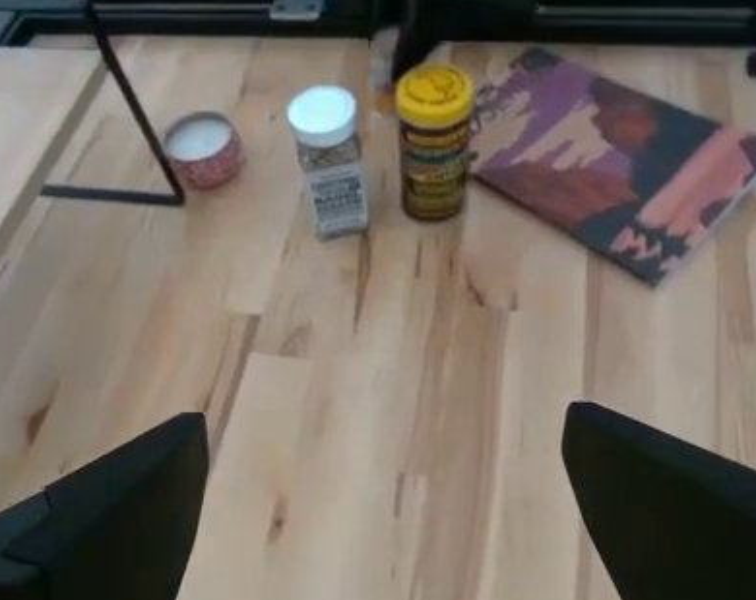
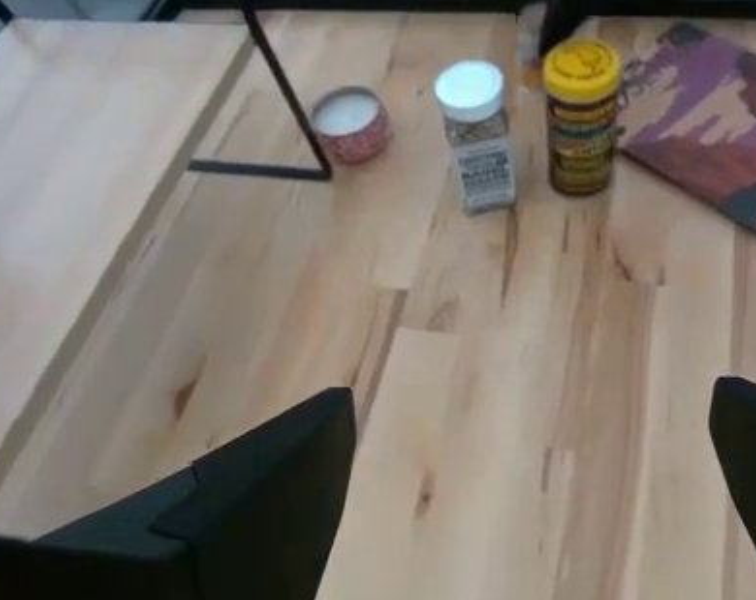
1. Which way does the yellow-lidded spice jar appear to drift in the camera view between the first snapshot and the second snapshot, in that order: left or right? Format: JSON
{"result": "right"}
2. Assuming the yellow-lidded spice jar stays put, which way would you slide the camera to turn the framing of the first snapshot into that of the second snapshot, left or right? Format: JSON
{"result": "left"}
